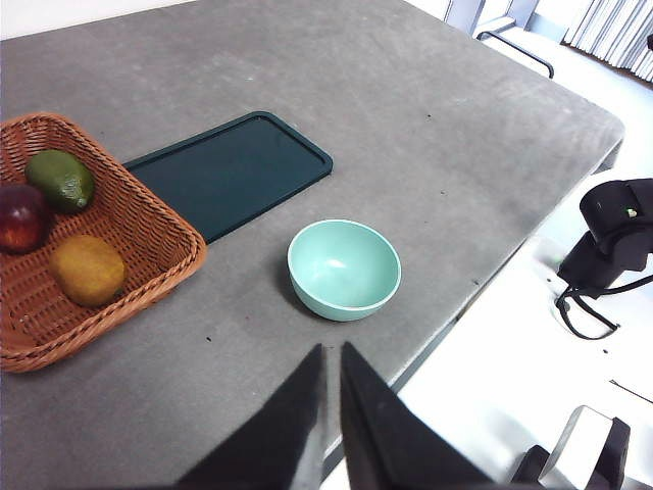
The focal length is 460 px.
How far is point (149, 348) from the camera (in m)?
0.438
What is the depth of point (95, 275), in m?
0.420
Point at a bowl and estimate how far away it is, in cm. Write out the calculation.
Pixel: (344, 267)
Edges: (344, 219), (344, 322)
Apparent span = 322 - 219 = 103 px
True span ≈ 11.7 cm
Distance from the camera = focal length · true span / apparent span = 460 · 11.7 / 103 = 52.3 cm
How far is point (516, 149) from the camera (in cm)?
78.6
